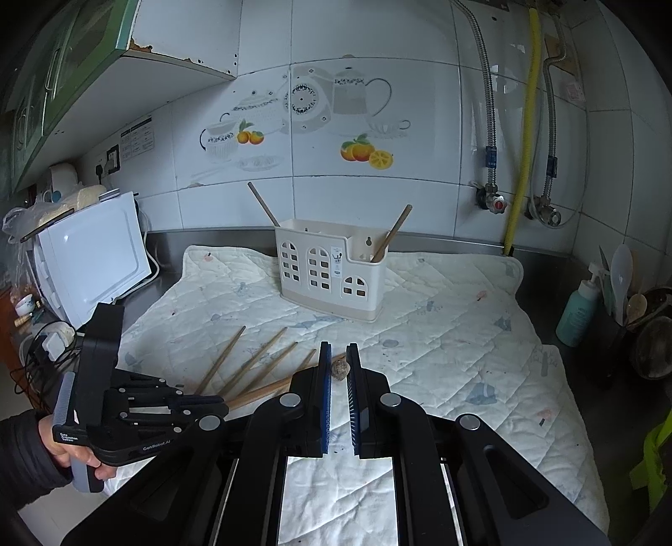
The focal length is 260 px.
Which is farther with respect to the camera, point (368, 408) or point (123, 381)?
point (123, 381)

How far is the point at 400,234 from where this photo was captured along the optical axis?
496 millimetres

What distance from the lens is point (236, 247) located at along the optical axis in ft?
1.81

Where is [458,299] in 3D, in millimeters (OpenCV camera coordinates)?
(245, 27, 474)

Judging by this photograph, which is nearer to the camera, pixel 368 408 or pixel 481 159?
pixel 368 408

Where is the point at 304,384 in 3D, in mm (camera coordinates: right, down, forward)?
(-11, 36, 90)

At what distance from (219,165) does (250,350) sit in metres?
0.42

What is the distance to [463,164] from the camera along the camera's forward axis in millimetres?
409

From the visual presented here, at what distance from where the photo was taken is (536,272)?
1.451 ft

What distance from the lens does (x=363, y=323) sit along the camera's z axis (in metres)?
0.42

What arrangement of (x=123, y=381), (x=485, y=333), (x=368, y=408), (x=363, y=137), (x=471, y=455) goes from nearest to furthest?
(x=471, y=455) < (x=368, y=408) < (x=123, y=381) < (x=485, y=333) < (x=363, y=137)

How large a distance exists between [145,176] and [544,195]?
38.20 inches

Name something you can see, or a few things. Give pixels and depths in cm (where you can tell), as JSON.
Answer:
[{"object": "white quilted cloth", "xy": [441, 336], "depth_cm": 38.4}, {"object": "teal pump bottle", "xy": [578, 311]}, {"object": "yellow pipe", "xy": [528, 126], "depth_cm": 29.1}, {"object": "white boxy appliance", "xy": [95, 256]}]

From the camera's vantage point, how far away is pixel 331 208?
19.98 inches

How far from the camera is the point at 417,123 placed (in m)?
0.39

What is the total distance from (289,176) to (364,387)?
1.611ft

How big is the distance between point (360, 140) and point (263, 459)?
0.50 metres

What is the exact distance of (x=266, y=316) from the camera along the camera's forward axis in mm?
442
